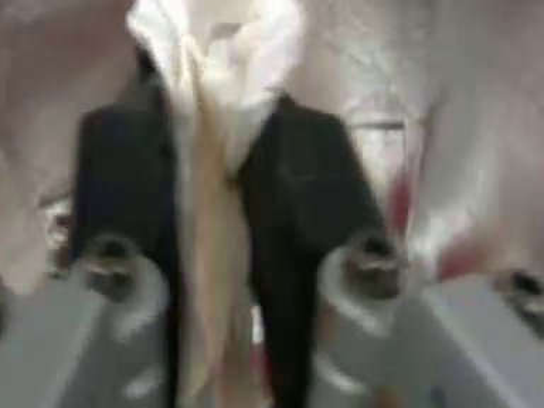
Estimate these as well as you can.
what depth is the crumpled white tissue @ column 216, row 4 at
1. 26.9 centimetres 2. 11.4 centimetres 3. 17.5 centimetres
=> 2
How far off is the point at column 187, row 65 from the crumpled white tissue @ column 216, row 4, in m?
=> 0.010 metres
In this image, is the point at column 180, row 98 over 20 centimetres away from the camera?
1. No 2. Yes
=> 1
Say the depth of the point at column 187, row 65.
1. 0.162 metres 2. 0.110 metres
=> 2
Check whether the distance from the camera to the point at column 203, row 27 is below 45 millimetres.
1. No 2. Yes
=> 1
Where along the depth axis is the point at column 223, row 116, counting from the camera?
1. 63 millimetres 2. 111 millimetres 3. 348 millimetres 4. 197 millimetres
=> 2
